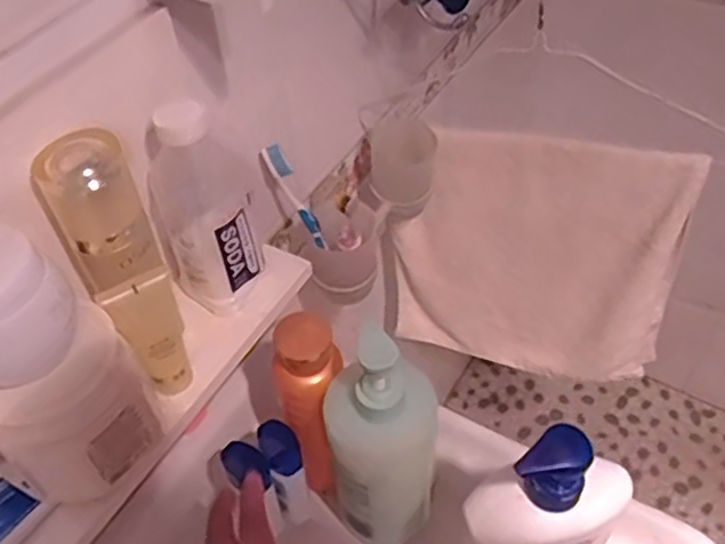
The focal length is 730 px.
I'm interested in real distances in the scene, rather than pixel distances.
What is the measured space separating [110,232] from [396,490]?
0.317 m

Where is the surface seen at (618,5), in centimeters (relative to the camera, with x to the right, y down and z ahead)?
(37.4, -39.0, 108.1)

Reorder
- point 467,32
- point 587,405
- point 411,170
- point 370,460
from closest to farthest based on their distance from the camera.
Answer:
point 370,460 < point 411,170 < point 467,32 < point 587,405

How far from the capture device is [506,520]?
1.557 ft

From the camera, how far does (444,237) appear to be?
86.6 centimetres

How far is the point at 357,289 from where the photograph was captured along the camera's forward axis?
72.0cm

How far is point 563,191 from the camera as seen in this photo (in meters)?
0.757

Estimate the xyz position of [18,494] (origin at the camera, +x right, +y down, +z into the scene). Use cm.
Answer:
(-21.5, 13.9, 45.2)

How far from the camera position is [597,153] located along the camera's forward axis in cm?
70.7

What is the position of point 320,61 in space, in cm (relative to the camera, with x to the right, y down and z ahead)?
(-3.9, -19.6, 68.1)

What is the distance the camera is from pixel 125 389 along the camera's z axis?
41.7cm

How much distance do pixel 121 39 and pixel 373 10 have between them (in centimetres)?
32.1

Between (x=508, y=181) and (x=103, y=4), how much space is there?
1.526 feet

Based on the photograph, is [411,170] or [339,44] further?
[411,170]

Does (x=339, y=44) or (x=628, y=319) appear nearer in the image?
(x=339, y=44)

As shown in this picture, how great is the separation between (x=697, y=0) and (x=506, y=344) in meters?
0.563

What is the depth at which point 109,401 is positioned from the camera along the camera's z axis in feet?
1.336

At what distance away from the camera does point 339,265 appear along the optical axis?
714 millimetres

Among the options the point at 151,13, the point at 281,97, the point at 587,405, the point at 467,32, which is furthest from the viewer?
the point at 587,405

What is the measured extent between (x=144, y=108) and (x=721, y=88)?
92.7 centimetres

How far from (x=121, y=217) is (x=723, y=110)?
992mm

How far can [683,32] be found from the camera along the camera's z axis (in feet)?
3.536

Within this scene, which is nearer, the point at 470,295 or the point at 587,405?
the point at 470,295
